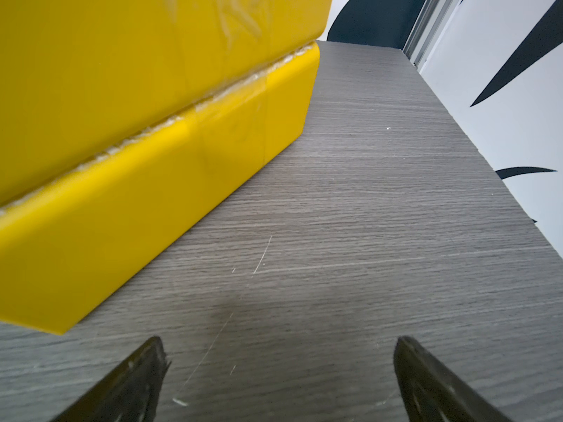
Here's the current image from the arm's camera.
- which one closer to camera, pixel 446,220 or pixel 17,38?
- pixel 17,38
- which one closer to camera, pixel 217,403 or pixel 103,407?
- pixel 103,407
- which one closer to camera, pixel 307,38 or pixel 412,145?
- pixel 307,38
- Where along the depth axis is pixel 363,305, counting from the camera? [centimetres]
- 14.8 cm
